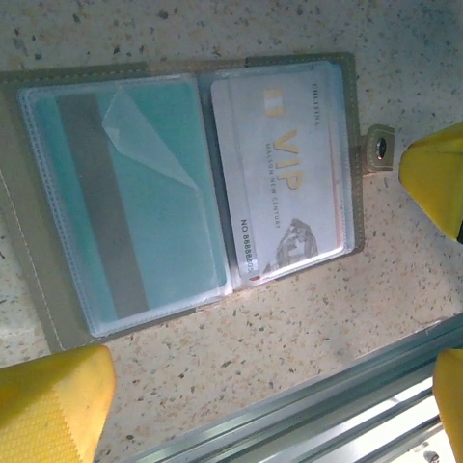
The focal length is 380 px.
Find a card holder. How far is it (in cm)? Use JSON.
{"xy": [169, 187], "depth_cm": 14.7}
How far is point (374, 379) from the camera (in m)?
0.249
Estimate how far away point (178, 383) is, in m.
0.179
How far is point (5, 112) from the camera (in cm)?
12.2
